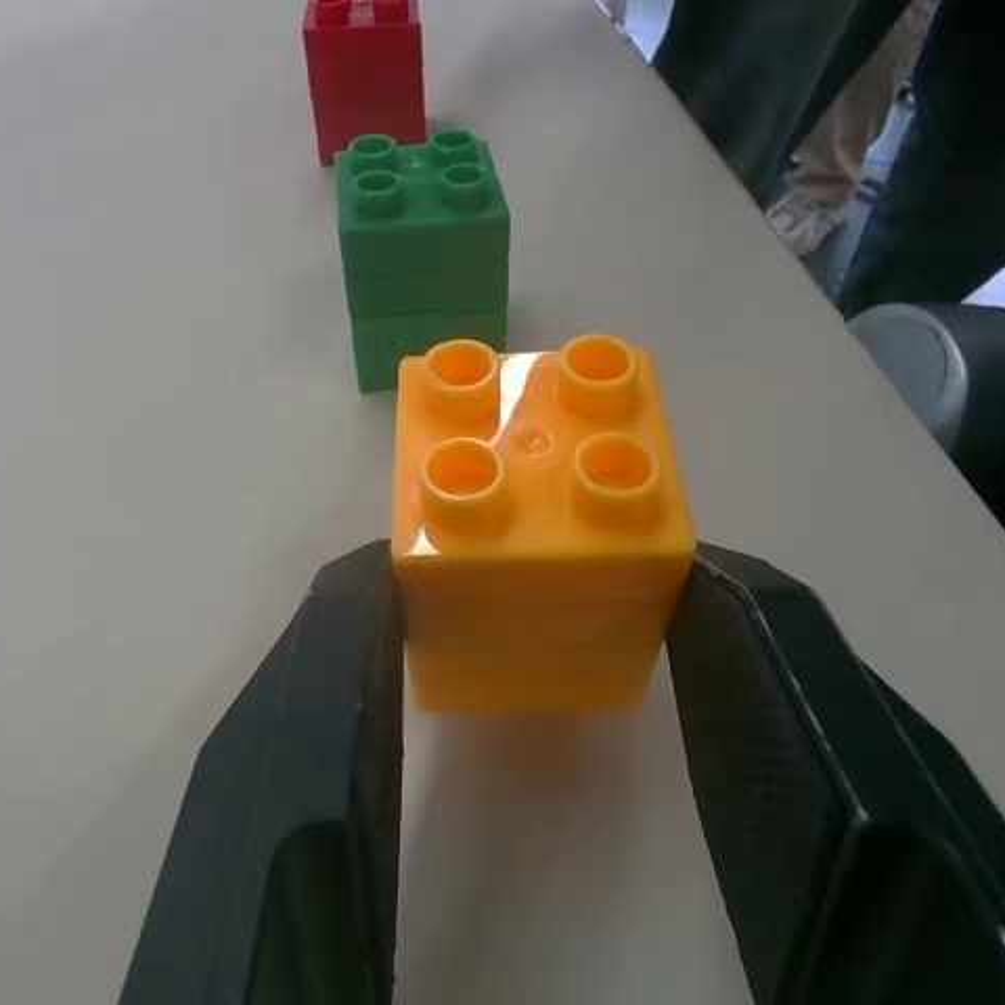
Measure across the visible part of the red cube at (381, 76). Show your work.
Physical size: about 3.0 cm
Edge pixels: (310, 83), (422, 73)
Size in the image = sqrt((422 - 310)^2 + (83 - 73)^2) = 112 px
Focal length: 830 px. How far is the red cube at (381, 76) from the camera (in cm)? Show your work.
Depth = focal length * physical size / size in the image = 830 * 3.0 / 112 = 22.2 cm
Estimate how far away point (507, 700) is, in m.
0.112
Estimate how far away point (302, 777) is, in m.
0.063
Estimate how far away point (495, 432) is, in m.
0.099
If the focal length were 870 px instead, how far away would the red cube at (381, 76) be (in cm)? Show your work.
Depth = focal length * physical size / size in the image = 870 * 3.0 / 112 = 23.3 cm
